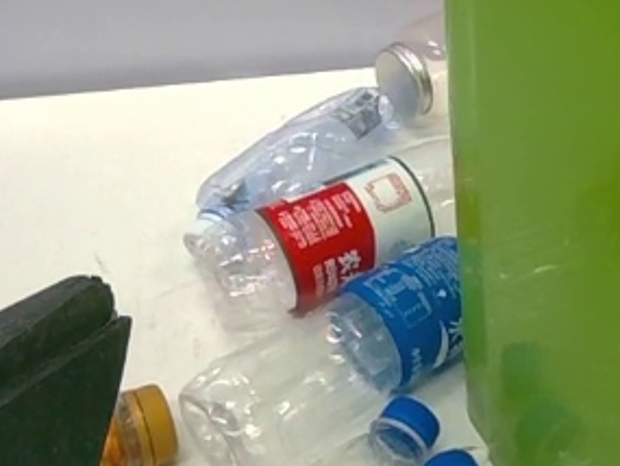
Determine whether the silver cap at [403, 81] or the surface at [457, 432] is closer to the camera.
surface at [457, 432]
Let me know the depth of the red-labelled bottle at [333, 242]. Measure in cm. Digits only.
52.9
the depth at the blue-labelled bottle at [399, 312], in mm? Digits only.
475
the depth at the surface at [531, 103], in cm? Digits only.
28.7
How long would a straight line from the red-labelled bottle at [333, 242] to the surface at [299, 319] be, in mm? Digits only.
50
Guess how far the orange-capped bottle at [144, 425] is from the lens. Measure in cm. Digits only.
47.4
